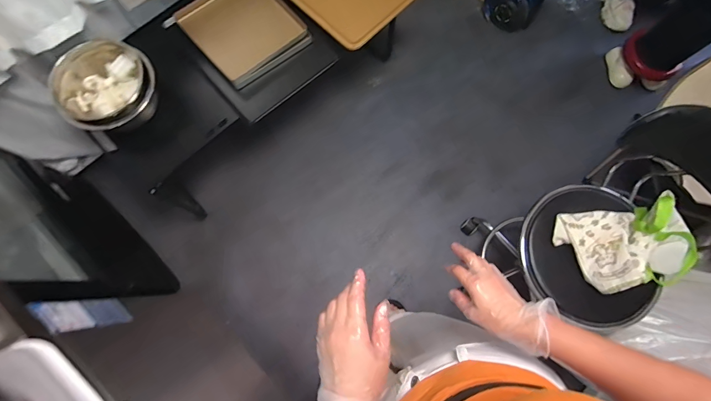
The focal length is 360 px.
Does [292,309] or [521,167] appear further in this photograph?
[521,167]

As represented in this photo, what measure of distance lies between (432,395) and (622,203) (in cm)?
85.9

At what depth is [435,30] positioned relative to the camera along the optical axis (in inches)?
68.43

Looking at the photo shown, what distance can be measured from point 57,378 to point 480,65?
1853 millimetres

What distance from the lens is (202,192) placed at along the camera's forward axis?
141.1cm

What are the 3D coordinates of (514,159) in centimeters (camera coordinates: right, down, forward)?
(73.4, -18.9, 160.6)

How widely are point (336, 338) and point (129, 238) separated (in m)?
1.204

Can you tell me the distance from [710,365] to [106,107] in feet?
6.139

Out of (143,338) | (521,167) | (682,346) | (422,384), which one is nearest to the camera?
(422,384)

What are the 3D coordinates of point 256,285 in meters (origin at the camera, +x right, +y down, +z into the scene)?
(-0.396, 0.342, 1.450)

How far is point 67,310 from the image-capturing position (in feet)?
2.299

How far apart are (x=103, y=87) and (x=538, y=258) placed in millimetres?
1291

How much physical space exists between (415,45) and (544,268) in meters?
1.257

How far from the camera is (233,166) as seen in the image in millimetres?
1398

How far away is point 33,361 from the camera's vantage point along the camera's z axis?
0.528 metres

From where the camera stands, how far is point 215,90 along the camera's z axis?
1120mm

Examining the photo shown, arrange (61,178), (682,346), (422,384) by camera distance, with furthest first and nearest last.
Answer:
1. (61,178)
2. (682,346)
3. (422,384)

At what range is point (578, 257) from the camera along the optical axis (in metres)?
0.887

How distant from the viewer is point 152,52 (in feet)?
3.518

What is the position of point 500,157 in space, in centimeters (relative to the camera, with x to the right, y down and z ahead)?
(68.0, -20.2, 163.3)

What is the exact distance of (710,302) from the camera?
104.4 cm

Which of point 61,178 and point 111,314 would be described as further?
point 61,178

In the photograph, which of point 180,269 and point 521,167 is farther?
point 521,167
